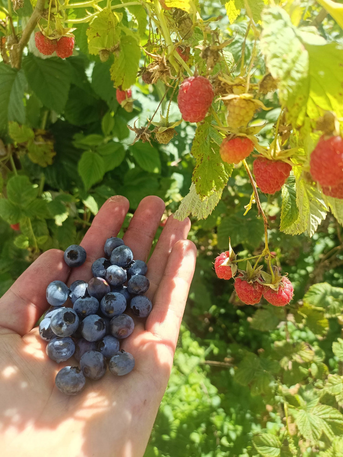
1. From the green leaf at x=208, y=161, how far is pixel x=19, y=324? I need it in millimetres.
approx. 161 millimetres
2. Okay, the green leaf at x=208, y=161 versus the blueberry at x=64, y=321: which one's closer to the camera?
the green leaf
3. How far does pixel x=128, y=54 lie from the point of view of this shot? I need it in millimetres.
approx. 247 millimetres
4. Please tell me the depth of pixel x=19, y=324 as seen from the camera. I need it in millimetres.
approx. 269 millimetres
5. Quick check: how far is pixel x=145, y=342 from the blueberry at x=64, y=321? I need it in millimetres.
approx. 51 millimetres
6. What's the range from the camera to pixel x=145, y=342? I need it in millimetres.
approx. 268 millimetres
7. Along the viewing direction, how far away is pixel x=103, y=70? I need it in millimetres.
approx. 315 millimetres
